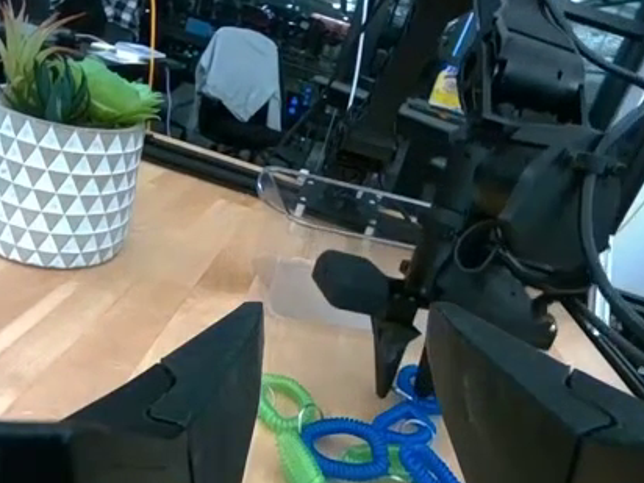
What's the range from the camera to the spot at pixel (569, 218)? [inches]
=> 11.5
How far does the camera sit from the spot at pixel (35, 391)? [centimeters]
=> 29.4
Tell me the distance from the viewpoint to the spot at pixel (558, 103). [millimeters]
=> 342
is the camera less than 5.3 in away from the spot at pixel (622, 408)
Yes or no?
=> yes
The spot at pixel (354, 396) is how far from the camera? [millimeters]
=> 397
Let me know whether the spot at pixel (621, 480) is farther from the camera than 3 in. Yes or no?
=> no
